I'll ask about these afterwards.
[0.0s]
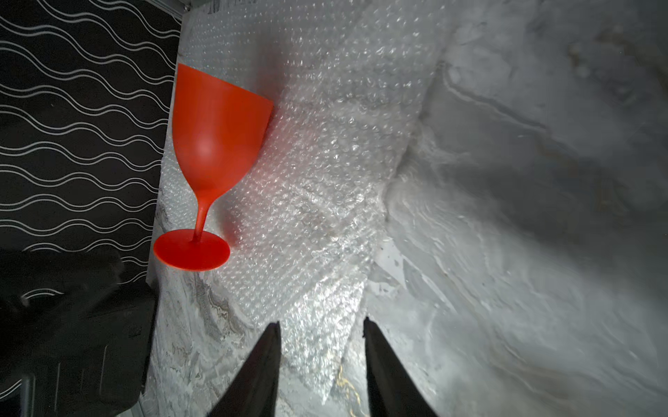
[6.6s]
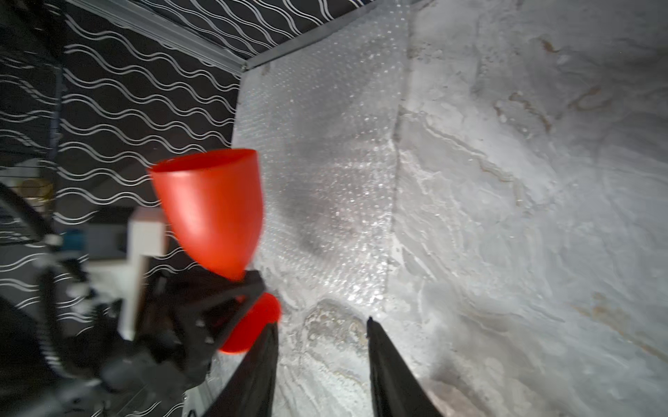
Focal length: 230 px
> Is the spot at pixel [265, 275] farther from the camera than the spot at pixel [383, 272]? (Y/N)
Y
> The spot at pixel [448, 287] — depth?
18.8 cm
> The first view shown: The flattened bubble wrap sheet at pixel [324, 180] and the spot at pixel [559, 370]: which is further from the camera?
The flattened bubble wrap sheet at pixel [324, 180]
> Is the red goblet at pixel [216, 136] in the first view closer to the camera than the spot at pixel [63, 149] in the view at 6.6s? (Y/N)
Y
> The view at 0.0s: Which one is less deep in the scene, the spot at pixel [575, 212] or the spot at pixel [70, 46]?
The spot at pixel [575, 212]
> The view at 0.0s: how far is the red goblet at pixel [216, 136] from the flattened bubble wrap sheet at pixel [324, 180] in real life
9.6 cm
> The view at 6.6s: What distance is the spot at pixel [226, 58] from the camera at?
53.6 cm
